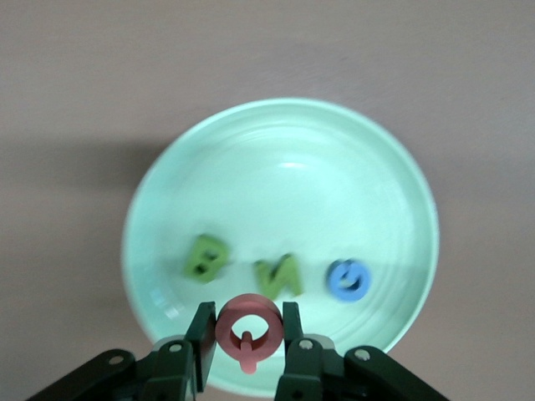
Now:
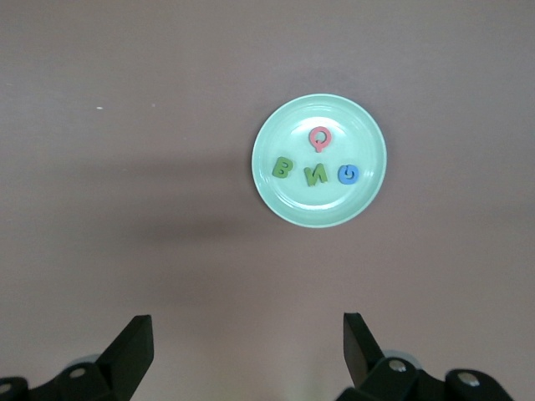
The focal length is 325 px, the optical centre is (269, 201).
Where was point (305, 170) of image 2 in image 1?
[256, 266]
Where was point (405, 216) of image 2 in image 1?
[451, 360]
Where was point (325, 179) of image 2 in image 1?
[299, 288]
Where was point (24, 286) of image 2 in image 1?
out of view
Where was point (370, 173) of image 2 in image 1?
[398, 279]
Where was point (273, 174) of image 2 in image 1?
[183, 273]
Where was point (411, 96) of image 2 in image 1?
[490, 125]
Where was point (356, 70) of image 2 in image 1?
[383, 57]
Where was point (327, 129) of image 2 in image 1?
[311, 180]
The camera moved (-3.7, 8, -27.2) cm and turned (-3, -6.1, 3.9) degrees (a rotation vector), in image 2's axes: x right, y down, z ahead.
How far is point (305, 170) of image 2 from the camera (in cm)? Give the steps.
Same point in image 1: (256, 266)
Lens distortion: small
Without the rotation = (256, 266) rotated by (3, 6.1, -3.9) degrees = (294, 248)
Disparity in y = 248 - 170 = 78 px
Pixels from centre = 248 - 201 = 47 px
Depth = (focal length × move down - pixels from centre × move ahead) / disparity = (325 × 8 - 47 × (-27.2)) / 78 = (2600 - (-1278.4)) / 78 = 3878.4 / 78 = 49.7 cm
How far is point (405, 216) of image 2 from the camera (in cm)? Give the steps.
Same point in image 1: (451, 360)
Lens distortion: small
Without the rotation = (451, 360) rotated by (3, 6.1, -3.9) degrees = (505, 335)
Disparity in y = 335 - 216 = 119 px
Pixels from centre = 335 - 201 = 134 px
Depth = (focal length × move down - pixels from centre × move ahead) / disparity = (325 × 8 - 134 × (-27.2)) / 119 = (2600 - (-3644.8)) / 119 = 6244.8 / 119 = 52.5 cm
